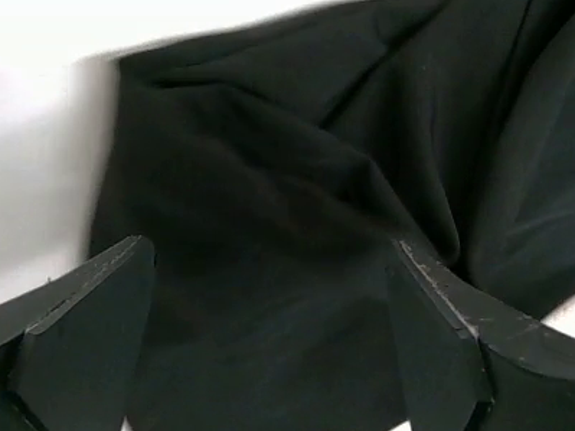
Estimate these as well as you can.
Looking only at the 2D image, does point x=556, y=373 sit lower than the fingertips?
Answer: Yes.
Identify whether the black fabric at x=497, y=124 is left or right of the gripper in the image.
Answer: Pretty sure it's right.
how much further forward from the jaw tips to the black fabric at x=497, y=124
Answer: Something like 104 mm.
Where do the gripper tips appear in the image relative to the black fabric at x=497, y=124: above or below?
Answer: In the image, the gripper tips are below the black fabric at x=497, y=124.
